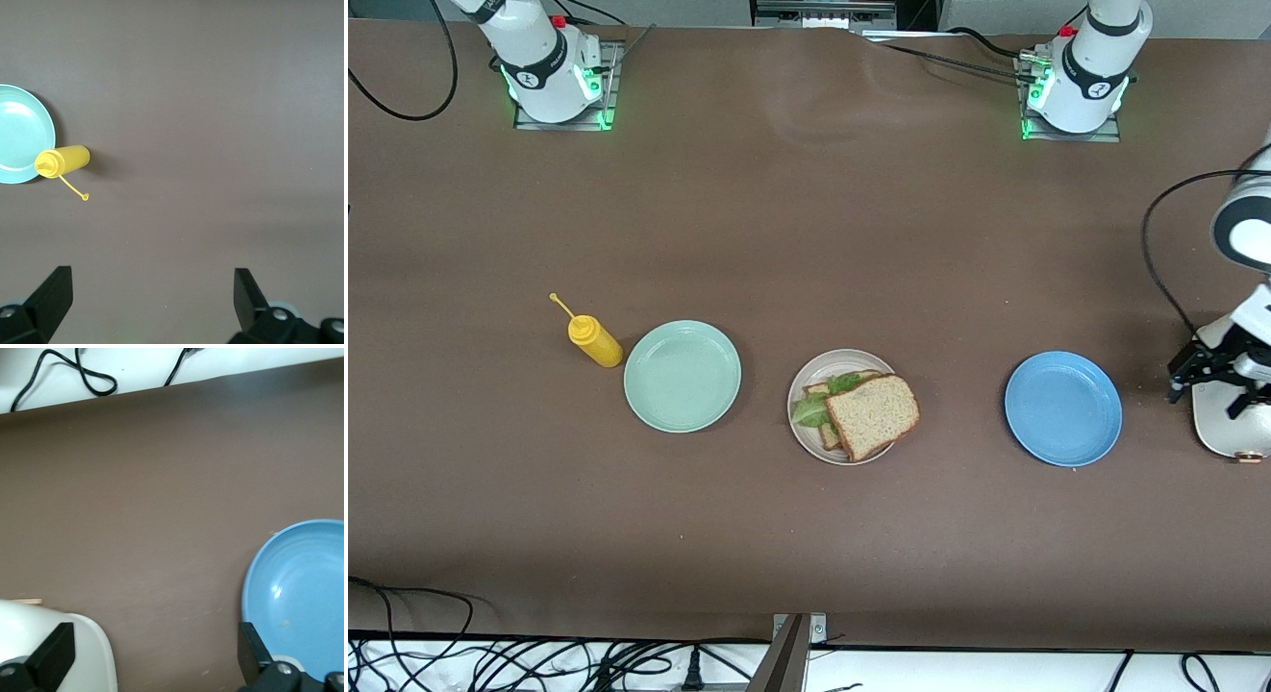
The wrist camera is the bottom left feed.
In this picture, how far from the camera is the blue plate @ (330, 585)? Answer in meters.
Looks like 0.297 meters.
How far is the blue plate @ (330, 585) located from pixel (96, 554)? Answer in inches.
Roughly 10.2 inches.
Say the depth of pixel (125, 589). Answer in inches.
Approximately 11.7 inches.
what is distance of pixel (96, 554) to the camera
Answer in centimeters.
Estimated at 31.2 centimeters.
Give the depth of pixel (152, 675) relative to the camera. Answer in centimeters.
Estimated at 26.4 centimeters.
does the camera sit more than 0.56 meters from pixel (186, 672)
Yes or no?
No
